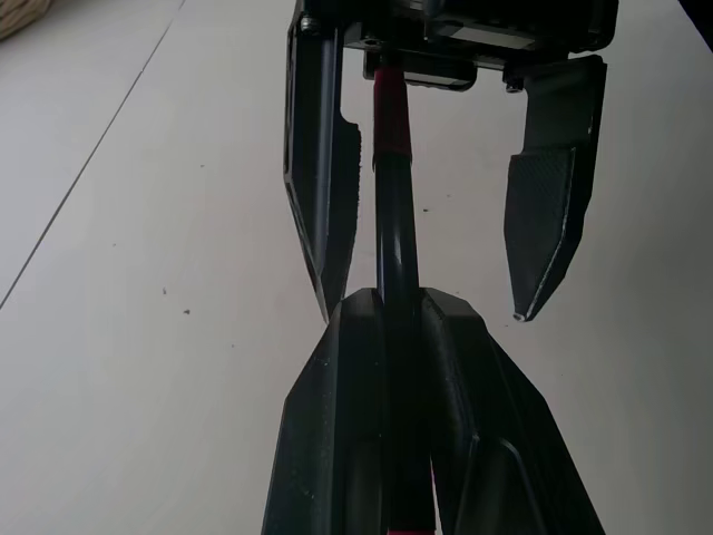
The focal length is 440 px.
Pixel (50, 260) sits 26.0 centimeters from the camera.
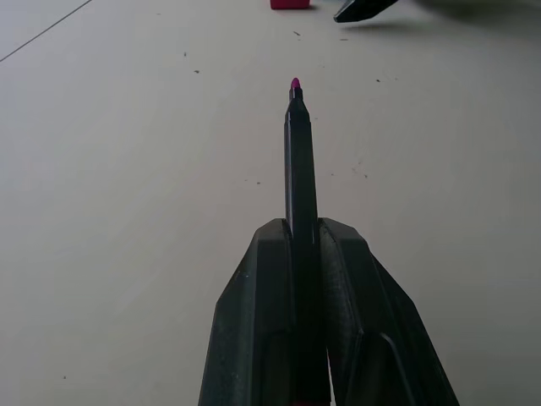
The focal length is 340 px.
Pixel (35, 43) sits 23.6 centimeters from the camera.
